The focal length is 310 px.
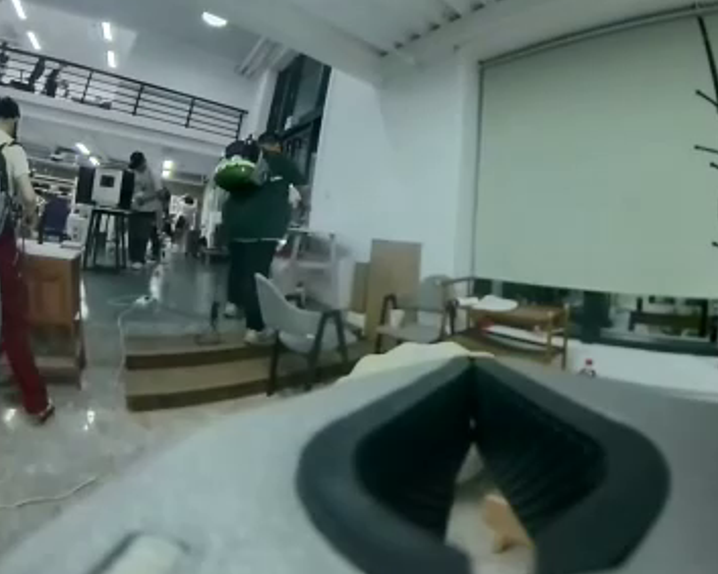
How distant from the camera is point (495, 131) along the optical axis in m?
1.963

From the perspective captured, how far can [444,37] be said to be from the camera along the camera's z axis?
6.282ft

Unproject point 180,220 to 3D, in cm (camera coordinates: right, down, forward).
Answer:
(-411.6, -126.6, 695.1)

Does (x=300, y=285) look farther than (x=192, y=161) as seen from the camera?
No

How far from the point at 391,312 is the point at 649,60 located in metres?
2.400

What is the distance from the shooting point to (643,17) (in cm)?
84.8

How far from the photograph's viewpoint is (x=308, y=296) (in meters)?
3.476

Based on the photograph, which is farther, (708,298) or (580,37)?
(580,37)

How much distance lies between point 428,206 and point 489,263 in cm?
66.8

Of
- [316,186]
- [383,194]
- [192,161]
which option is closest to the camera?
[383,194]

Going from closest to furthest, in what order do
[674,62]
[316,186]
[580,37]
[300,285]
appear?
[674,62], [580,37], [300,285], [316,186]

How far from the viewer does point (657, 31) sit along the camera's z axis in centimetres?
82.4

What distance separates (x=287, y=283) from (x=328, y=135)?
1.930m

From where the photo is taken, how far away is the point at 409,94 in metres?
2.439

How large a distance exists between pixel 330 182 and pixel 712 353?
3.846 m

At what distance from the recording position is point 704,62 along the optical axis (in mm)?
665

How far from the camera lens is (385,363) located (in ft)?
5.684

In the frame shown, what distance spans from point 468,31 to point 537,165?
4.070 ft

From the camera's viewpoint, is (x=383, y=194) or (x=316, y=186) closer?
(x=383, y=194)

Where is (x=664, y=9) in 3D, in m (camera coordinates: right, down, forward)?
(1.781, -1.641, 0.720)

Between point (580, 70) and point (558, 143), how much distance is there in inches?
22.45

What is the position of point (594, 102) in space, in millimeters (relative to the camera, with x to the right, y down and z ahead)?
(1455, -1125, 1304)

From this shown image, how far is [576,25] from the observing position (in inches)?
47.62
